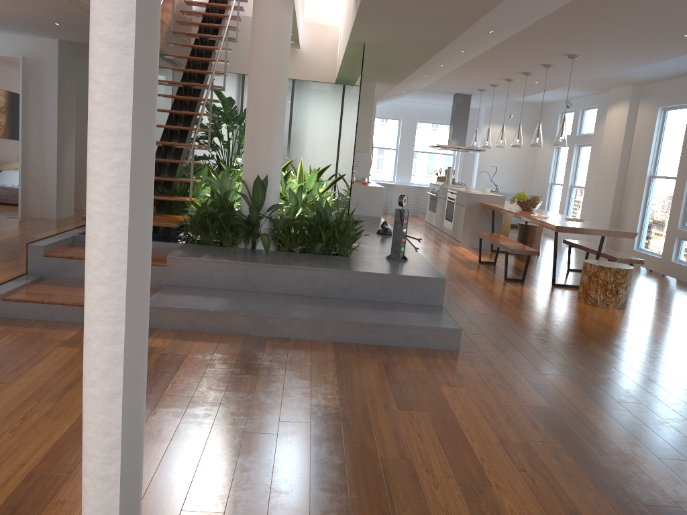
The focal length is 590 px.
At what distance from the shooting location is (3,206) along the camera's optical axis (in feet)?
25.8

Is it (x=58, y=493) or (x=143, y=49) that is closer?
(x=143, y=49)

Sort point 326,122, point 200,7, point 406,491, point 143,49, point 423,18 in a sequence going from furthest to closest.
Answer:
point 326,122
point 200,7
point 423,18
point 406,491
point 143,49

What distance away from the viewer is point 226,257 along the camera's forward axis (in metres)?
4.52

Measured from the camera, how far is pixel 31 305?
12.5 feet

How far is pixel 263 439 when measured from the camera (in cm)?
253

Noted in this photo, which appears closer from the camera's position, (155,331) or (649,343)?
(155,331)

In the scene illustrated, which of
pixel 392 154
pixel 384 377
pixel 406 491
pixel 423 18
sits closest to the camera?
pixel 406 491

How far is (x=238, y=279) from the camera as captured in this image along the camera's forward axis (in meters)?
4.44

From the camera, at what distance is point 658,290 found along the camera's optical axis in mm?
7007

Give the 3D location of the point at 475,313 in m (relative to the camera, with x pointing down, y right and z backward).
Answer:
(0.48, 1.12, -5.05)

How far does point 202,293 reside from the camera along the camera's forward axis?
168 inches

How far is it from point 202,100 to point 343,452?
4963mm

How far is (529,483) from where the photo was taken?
7.79ft

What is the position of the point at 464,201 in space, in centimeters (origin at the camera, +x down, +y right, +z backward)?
(-86, 186, -912)

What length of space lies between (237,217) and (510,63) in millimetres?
4340

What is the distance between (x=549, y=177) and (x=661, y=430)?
10231 mm

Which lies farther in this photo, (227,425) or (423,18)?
(423,18)

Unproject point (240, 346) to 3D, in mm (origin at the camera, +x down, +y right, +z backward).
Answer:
(549, -636, -3673)

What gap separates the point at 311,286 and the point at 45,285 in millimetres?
1872

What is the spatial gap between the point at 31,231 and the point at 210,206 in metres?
3.22

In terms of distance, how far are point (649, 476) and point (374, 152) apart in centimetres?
1173

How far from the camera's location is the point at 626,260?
21.5 ft
